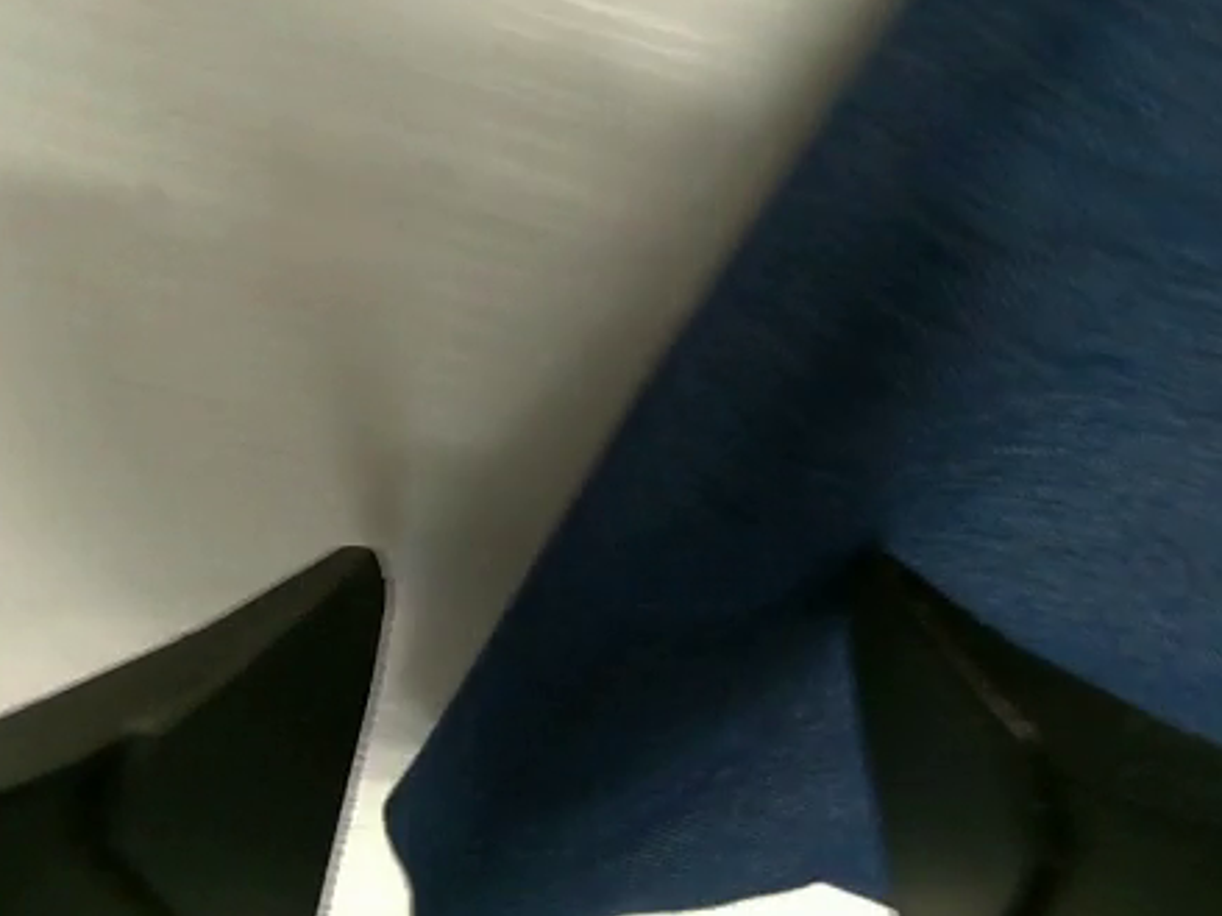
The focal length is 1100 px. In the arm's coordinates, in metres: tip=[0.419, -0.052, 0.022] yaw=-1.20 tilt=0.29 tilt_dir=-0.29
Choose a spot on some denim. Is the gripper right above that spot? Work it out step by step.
Denim: at (1173, 277)
Going straight down, the gripper lands at: (610, 576)
Error right in the picture ≈ 0.067 m
Error up in the picture ≈ 0.043 m
Picture right, in the arm's axes = (cos(yaw), sin(yaw)) = (cos(-1.20), sin(-1.20)) = (0.362, -0.932)
Picture up, in the arm's axes = (-sin(yaw), cos(yaw)) = (0.932, 0.362)
Move = error right × picture right + error up × picture up = 0.067 × (0.362, -0.932) + 0.043 × (0.932, 0.362) = (0.064, -0.047) m
Target = tip + move = (0.419, -0.052) + (0.064, -0.047) = (0.483, -0.099) m
Length of the move = √(0.064² + (-0.047)²) = 0.079 m
Lined up (within 0.02 m)? 0.079 ≥ 0.02, so no
